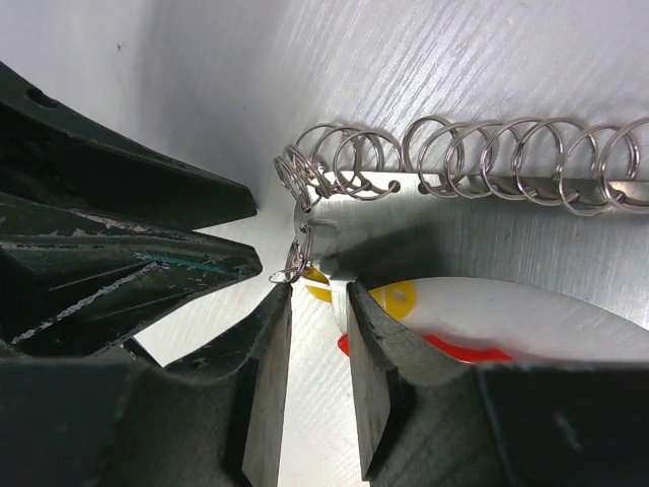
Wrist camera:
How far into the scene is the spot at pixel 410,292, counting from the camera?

It's roughly 14.3 cm from the lens.

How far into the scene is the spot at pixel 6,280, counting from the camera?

It's roughly 11.7 cm from the lens.

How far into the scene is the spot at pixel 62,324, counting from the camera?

It's roughly 13.1 cm from the lens.

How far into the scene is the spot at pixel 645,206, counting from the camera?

It's roughly 10.0 cm from the lens.

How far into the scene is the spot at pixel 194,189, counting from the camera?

It's roughly 15.0 cm from the lens.

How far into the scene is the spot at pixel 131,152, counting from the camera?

It's roughly 13.6 cm from the lens.

